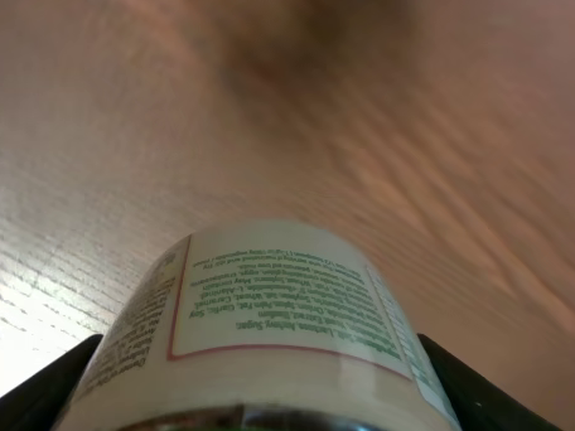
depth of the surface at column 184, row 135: 22.7 centimeters
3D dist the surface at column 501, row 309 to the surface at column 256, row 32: 27.7 centimeters
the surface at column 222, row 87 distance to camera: 22.8 centimeters
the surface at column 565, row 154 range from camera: 31.8 centimeters
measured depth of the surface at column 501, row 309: 33.6 centimeters
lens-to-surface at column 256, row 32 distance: 22.7 centimeters
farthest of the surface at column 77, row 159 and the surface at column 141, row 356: The surface at column 77, row 159
